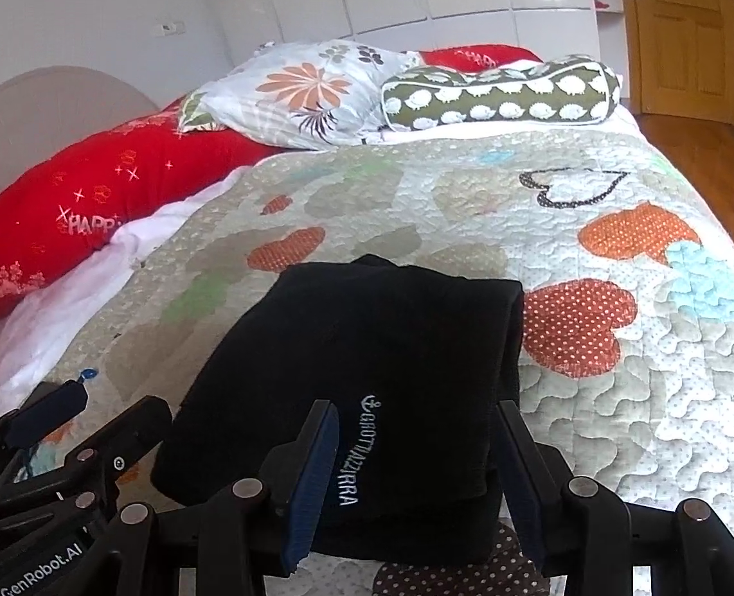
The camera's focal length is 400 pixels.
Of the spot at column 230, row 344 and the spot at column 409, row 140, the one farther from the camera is the spot at column 409, row 140.
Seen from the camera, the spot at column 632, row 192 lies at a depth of 328 mm.
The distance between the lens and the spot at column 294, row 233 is 457 mm.
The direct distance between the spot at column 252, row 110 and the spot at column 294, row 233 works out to 387 mm.
